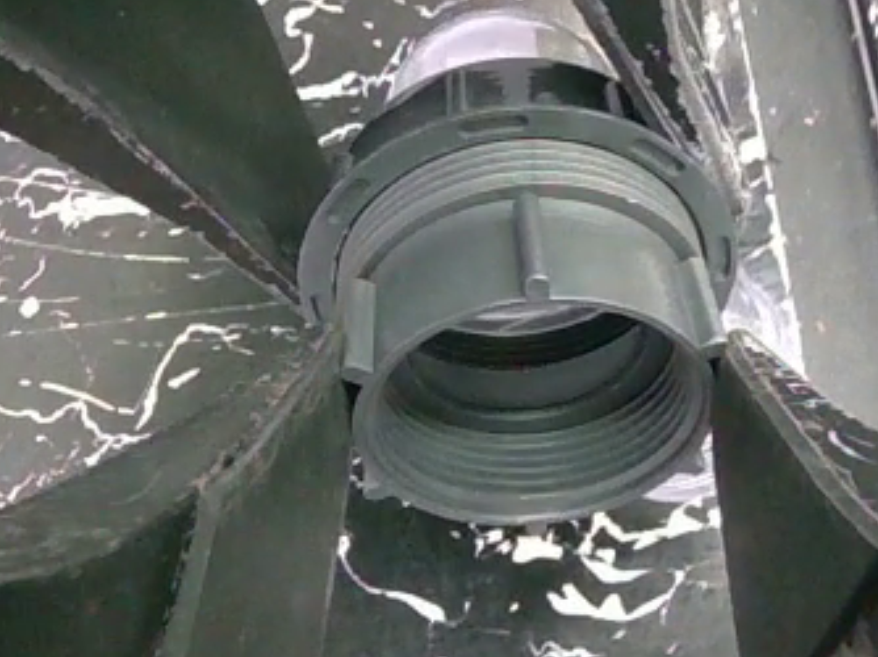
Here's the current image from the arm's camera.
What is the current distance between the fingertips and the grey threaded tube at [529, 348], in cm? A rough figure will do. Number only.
2
